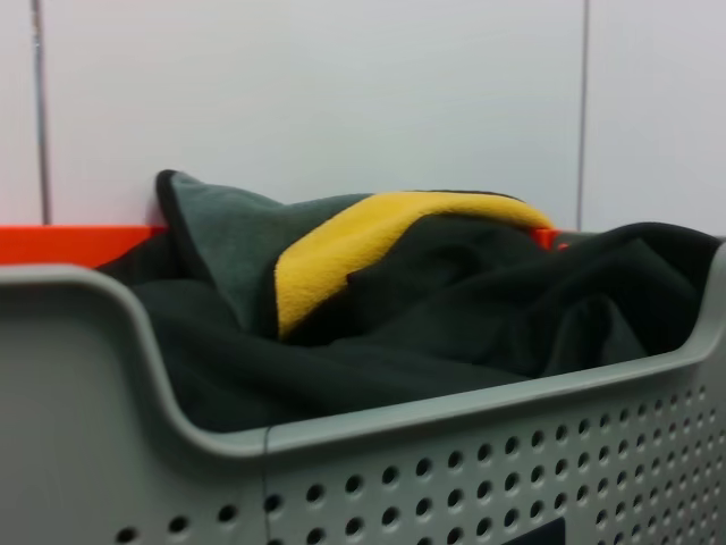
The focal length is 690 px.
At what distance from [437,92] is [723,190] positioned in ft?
1.24

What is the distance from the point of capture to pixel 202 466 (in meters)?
0.14

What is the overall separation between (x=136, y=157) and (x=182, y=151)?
2.6 cm

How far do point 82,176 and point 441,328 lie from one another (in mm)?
210

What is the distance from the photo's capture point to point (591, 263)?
27.4 cm

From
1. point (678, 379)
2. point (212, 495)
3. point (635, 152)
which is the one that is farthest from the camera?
point (635, 152)

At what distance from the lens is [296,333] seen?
340mm

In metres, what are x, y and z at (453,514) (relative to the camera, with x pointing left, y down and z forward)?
(-0.025, 0.062, 0.181)

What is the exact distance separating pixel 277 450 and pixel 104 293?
0.05 m

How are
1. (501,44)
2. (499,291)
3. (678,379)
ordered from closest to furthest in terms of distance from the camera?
(678,379) → (499,291) → (501,44)

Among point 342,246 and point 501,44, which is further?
point 501,44

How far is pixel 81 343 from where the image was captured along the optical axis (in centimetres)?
12.5

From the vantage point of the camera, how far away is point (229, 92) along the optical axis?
0.41 m

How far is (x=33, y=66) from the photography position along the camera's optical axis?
0.35 meters

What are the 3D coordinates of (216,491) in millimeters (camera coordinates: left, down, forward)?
(29, 44, 143)

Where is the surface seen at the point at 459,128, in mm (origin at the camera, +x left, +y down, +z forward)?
(-76, -107, 504)

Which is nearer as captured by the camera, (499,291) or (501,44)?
(499,291)

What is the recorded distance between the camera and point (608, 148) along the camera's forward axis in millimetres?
597

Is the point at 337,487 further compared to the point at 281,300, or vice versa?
the point at 281,300

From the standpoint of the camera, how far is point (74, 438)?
0.416 feet

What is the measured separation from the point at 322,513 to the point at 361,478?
0.48 inches

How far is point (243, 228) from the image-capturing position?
1.215 ft

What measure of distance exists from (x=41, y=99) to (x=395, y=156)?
0.729ft
